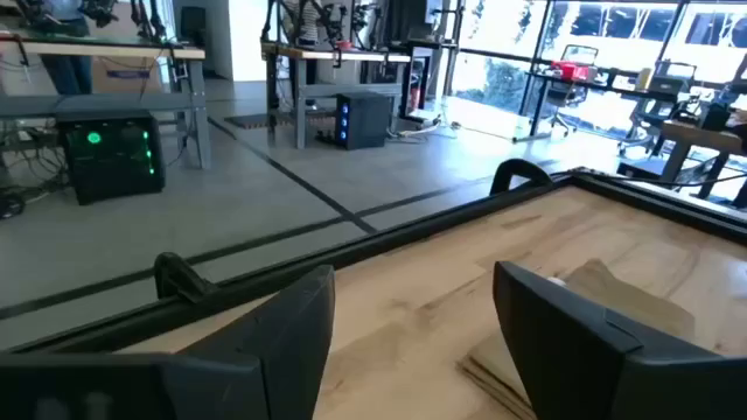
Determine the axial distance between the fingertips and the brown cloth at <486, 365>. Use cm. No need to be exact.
14 centimetres
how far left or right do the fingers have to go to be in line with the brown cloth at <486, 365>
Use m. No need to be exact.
right 0.07 metres
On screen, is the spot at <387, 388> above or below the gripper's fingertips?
below
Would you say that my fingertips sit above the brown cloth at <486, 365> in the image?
yes
